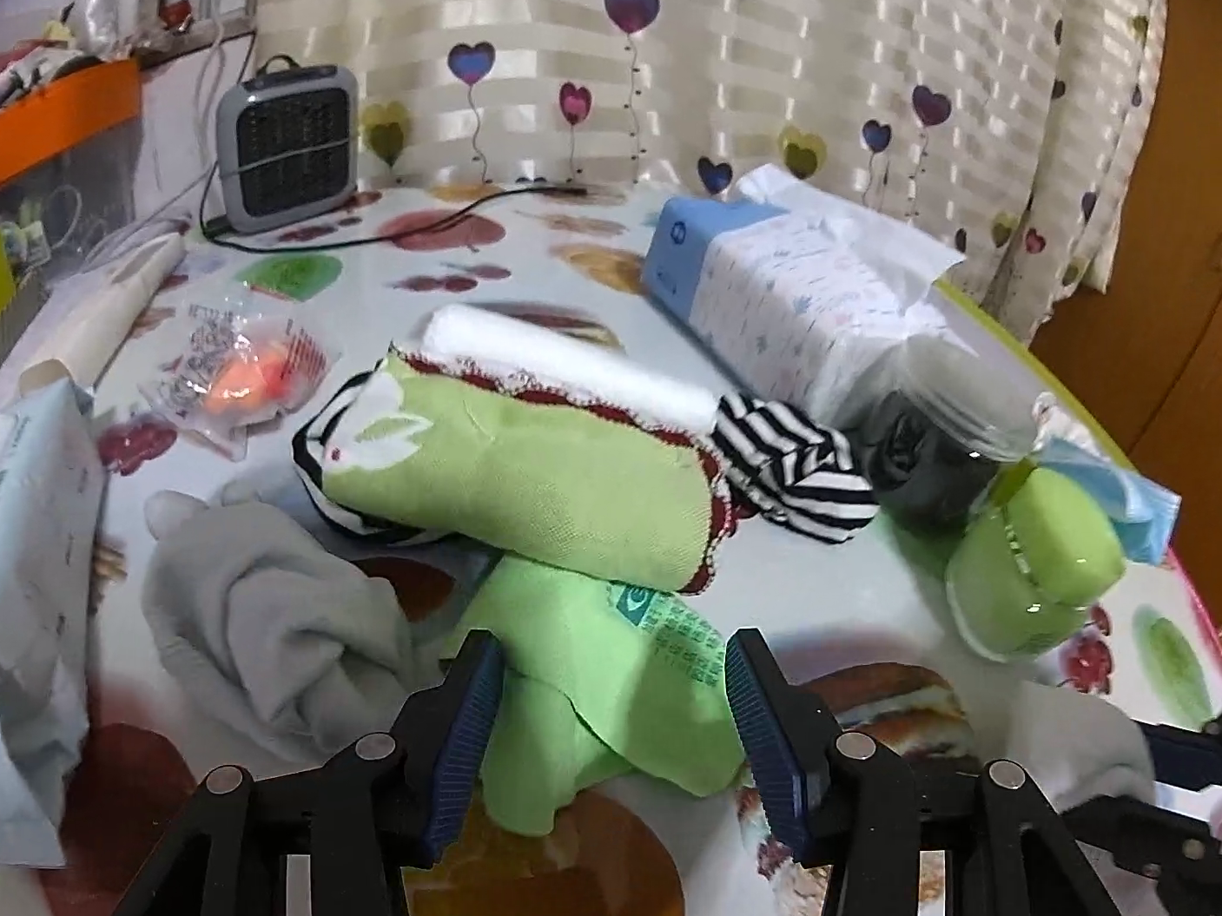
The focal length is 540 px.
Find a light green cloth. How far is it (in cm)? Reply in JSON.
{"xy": [557, 484], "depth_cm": 13.4}
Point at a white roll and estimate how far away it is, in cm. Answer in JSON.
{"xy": [504, 346], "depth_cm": 15.9}
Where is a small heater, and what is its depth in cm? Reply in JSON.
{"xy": [287, 128], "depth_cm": 27.3}
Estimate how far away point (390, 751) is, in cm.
7.3
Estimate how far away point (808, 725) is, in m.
0.082
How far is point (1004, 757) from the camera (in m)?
0.133
